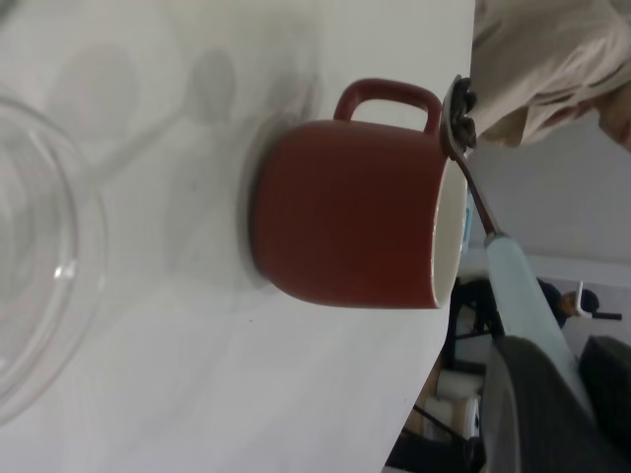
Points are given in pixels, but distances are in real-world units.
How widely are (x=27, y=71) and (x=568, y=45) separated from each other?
0.931 metres

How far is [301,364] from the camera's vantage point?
371 mm

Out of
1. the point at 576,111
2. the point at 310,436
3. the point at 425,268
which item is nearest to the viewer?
the point at 425,268

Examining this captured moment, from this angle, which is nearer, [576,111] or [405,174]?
[405,174]

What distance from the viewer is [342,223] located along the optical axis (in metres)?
0.258

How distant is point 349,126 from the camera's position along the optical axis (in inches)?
11.22

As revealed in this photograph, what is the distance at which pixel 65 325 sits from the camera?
0.614ft

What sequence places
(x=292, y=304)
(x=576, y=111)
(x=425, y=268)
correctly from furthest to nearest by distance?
1. (x=576, y=111)
2. (x=292, y=304)
3. (x=425, y=268)

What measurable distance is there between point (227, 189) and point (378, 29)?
222mm

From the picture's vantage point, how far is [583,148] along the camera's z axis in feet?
4.889

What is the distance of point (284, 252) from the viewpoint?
272mm

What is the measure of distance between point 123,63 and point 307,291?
0.131 metres

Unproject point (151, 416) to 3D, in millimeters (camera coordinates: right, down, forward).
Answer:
(-66, 67, 235)

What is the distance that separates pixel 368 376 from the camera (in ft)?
1.707

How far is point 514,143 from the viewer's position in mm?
1122

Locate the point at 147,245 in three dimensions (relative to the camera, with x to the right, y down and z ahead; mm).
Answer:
(-63, 1, 218)

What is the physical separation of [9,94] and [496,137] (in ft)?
3.469

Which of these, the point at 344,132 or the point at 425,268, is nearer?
the point at 425,268

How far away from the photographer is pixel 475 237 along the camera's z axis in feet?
5.450

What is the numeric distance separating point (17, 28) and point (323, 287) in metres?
0.161

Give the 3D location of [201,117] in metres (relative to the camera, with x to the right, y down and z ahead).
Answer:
(-0.048, -0.050, 0.240)

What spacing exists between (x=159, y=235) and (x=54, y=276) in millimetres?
50

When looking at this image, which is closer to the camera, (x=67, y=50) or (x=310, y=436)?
(x=67, y=50)
